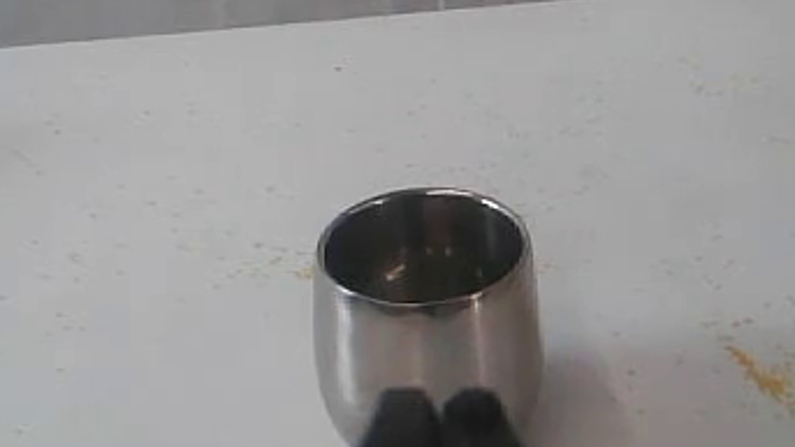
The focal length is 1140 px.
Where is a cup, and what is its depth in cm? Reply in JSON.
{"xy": [422, 272], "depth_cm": 38.6}
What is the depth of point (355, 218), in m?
0.370
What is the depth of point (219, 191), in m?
0.546
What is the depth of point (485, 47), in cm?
67.2
